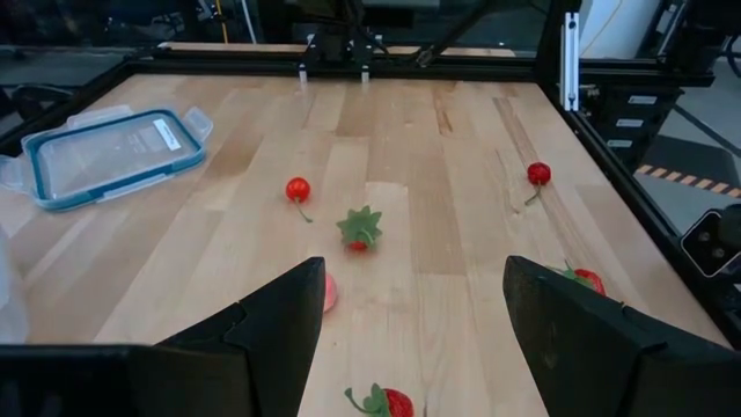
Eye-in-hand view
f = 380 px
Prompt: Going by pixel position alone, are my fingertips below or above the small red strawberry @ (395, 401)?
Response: Above.

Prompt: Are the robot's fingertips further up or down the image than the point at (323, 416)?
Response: Up.

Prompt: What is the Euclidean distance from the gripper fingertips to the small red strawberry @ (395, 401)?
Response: 0.152 meters.

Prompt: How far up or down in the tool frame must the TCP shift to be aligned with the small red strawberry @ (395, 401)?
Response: Down by 0.130 meters.

